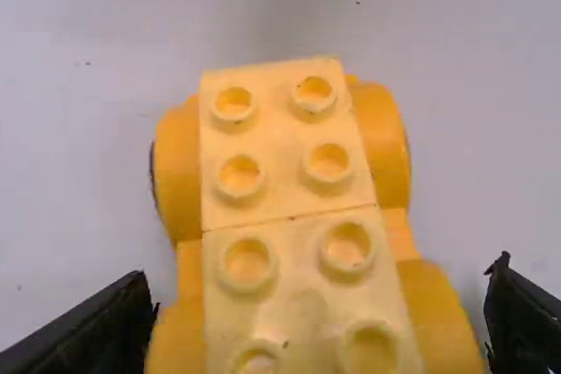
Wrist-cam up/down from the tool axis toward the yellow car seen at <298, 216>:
up
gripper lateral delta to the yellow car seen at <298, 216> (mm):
left by 4
